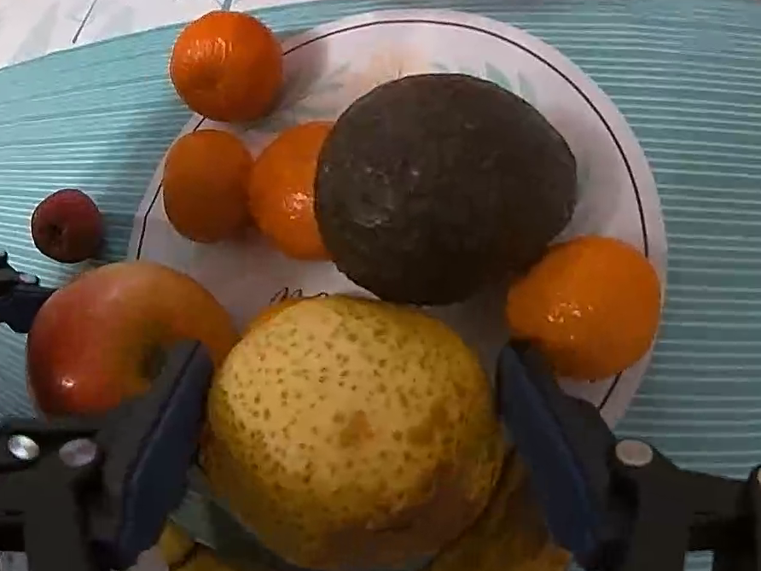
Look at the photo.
Input: Would the red apple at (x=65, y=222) sit on the right once the photo is rotated through 180 degrees?
Output: yes
Input: Someone behind the camera has a finger on the dark avocado. Should I tell them to slide it right or left to reach the red apple?
Output: left
